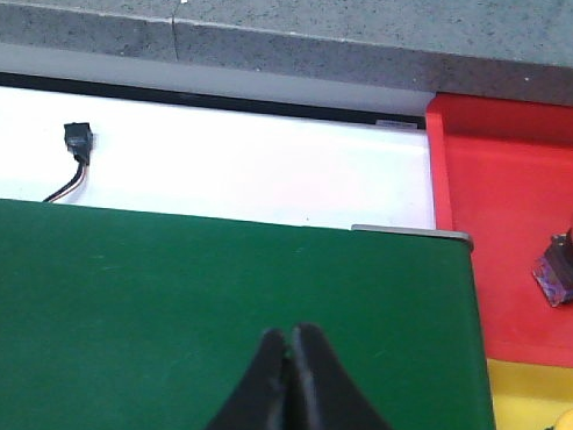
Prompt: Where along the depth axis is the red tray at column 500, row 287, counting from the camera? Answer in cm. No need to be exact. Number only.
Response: 43

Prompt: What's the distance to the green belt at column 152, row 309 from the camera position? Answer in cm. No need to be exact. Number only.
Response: 33

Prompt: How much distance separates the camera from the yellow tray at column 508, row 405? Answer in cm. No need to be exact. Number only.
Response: 37

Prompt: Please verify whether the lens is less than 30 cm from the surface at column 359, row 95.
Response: no

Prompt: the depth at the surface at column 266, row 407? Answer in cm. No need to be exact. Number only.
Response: 8

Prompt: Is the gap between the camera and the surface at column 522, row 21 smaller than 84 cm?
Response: yes

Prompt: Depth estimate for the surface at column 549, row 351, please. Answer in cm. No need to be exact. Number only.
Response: 36

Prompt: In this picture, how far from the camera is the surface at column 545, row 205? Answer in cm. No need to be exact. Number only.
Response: 48

